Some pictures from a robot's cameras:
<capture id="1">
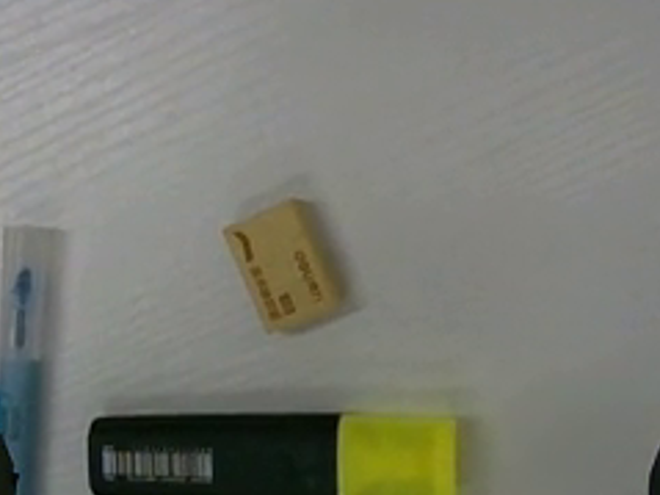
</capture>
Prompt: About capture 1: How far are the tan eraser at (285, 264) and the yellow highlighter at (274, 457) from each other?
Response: 5 cm

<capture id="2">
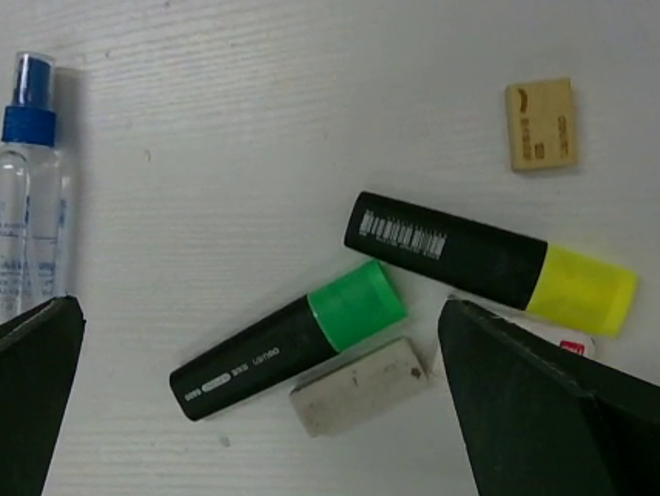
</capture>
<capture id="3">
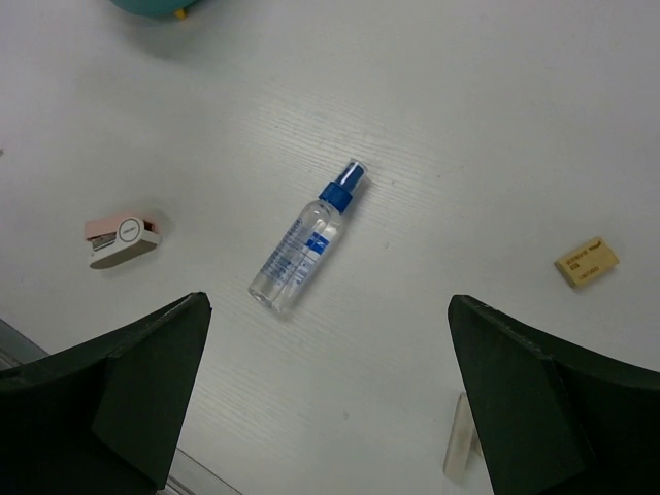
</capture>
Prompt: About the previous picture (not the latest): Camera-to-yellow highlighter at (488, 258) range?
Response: 22 cm

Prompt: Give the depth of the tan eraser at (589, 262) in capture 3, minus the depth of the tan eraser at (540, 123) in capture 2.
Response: 5 cm

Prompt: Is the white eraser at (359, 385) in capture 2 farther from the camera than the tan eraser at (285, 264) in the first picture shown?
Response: no

